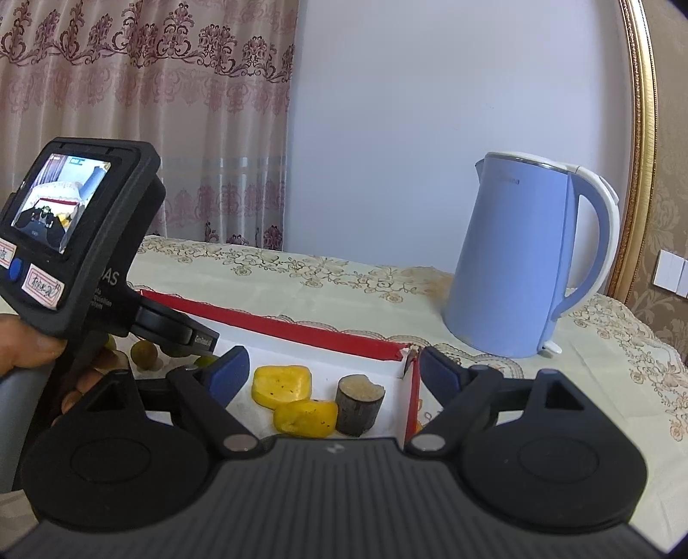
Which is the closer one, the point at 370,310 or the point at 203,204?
the point at 370,310

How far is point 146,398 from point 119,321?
0.069 m

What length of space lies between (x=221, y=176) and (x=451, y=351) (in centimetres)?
107.7

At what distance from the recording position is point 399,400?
249mm

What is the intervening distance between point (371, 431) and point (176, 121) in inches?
41.34

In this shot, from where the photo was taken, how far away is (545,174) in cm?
27.2

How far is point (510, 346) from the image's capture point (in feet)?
1.071

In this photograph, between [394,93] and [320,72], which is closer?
[394,93]

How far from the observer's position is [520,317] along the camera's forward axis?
1.044ft

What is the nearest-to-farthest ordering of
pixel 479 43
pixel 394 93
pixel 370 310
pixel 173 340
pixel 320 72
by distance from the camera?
pixel 173 340 < pixel 370 310 < pixel 479 43 < pixel 394 93 < pixel 320 72

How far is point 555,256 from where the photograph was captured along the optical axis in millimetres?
292

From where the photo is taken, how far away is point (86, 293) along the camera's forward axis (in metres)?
0.089

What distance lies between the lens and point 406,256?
1.128 meters

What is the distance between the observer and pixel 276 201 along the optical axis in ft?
4.408

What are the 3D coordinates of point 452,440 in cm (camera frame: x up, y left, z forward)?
(-3.5, -2.4, 5.6)

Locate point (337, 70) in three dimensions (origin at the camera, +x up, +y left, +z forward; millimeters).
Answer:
(775, -13, 1056)

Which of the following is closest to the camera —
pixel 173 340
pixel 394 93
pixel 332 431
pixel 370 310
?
pixel 173 340

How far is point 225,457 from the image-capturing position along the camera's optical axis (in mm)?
53

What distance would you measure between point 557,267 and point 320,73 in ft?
3.799

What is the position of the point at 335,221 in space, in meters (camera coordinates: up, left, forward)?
(0.199, -0.004, 1.241)

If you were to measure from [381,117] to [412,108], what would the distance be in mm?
121

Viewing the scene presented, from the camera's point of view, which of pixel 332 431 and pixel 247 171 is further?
pixel 247 171

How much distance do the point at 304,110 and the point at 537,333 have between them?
1181 millimetres
